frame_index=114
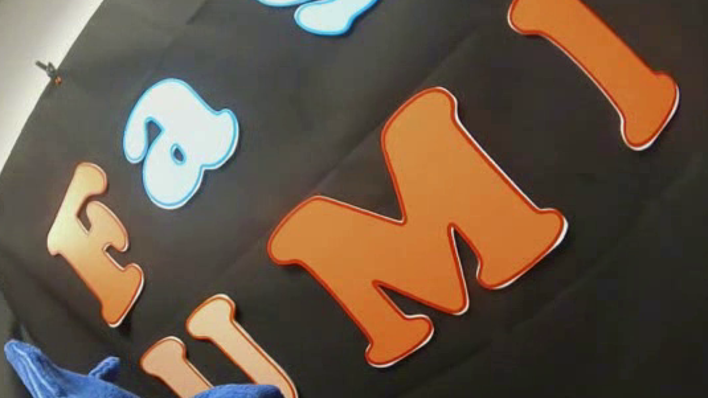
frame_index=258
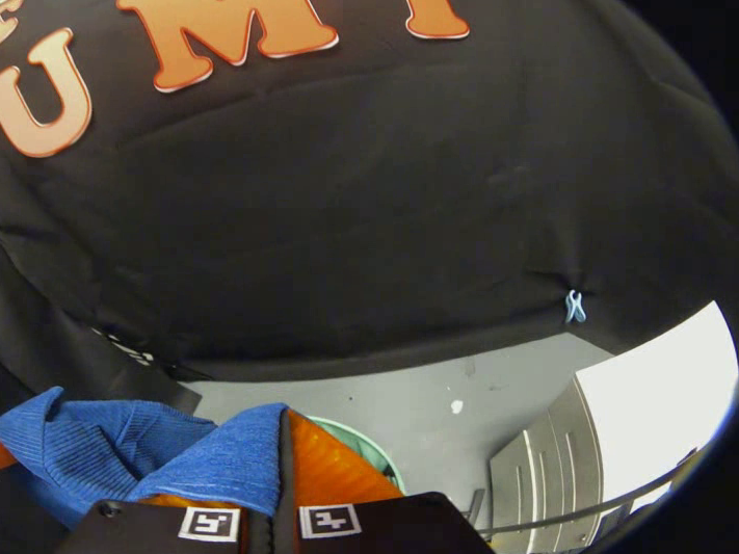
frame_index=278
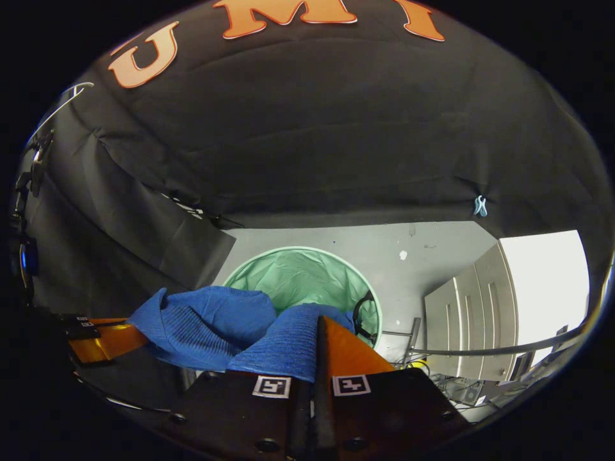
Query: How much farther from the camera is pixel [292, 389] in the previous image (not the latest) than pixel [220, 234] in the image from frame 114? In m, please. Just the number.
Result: 0.610
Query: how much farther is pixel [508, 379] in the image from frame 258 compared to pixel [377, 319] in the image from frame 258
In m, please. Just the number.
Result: 0.208
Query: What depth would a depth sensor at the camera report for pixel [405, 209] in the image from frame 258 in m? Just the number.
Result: 0.826
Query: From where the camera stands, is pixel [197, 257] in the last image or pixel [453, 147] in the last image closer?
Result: pixel [453, 147] in the last image
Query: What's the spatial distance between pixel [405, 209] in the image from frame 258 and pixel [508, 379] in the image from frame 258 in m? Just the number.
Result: 0.977
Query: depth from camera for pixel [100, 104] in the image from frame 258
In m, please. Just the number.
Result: 0.419
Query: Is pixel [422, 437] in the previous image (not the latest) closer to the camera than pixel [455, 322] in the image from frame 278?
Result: no
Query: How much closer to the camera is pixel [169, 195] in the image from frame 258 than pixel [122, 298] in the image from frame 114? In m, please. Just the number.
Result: 0.097
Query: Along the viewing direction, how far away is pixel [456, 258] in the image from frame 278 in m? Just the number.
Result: 1.059
